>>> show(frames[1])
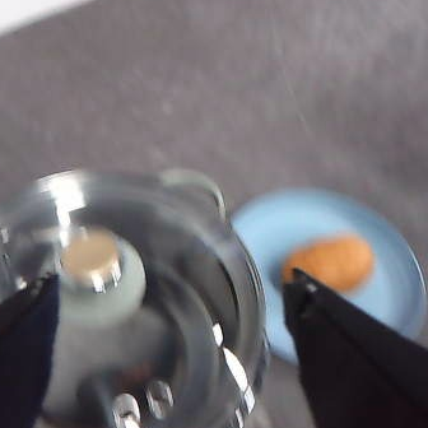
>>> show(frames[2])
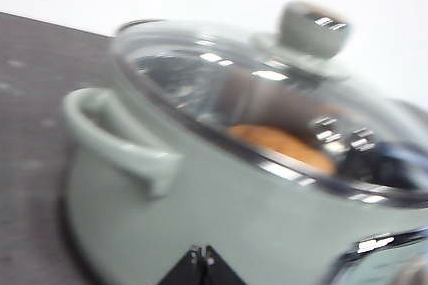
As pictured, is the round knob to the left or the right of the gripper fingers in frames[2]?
right
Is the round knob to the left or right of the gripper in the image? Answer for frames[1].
left
